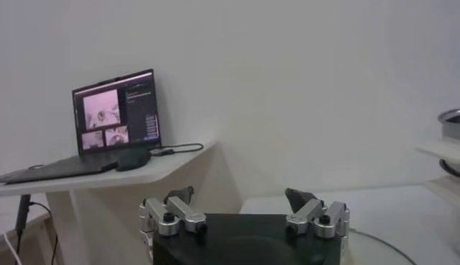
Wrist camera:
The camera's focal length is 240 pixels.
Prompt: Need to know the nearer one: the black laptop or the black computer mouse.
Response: the black computer mouse

